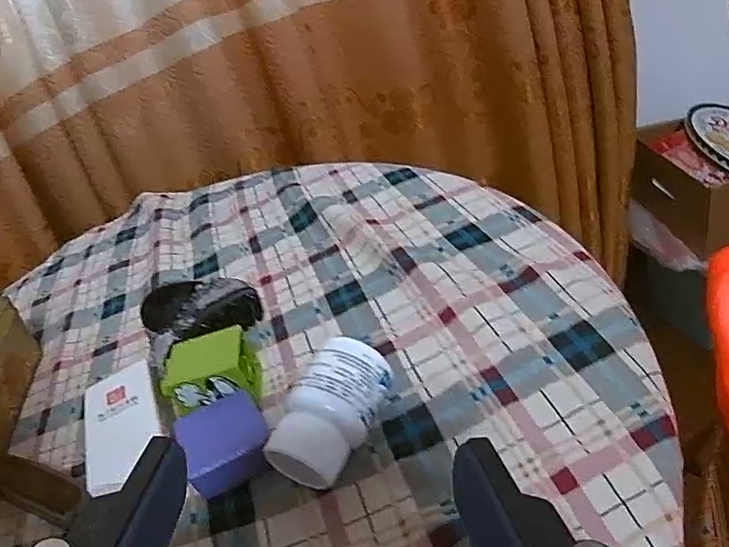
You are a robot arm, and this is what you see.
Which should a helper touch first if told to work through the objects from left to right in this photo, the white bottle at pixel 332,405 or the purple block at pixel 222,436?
The purple block

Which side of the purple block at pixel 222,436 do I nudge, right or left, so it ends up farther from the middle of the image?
Right

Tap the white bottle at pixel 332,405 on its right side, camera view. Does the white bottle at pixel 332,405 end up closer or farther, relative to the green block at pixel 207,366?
Closer

